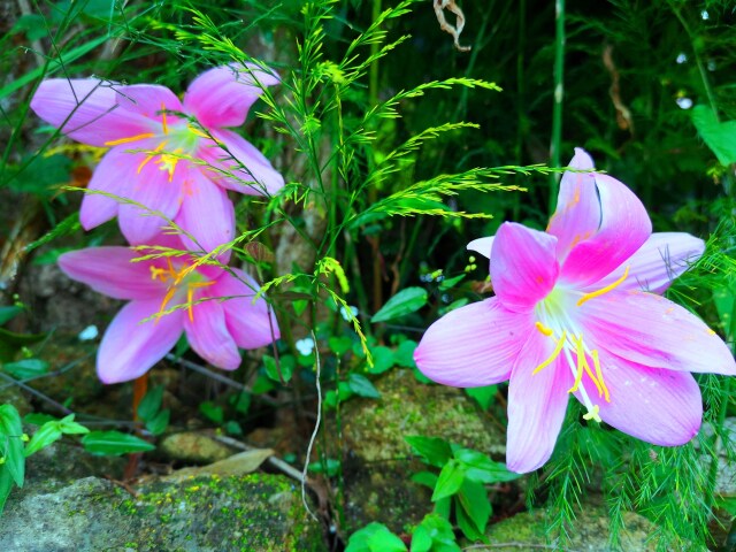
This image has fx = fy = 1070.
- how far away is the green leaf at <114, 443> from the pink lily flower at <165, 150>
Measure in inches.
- 3.5in.
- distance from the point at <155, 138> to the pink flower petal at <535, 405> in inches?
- 5.6in.
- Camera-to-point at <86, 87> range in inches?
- 12.6in.
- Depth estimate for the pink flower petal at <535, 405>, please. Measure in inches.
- 11.2in.
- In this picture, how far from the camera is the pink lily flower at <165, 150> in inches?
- 12.9in.
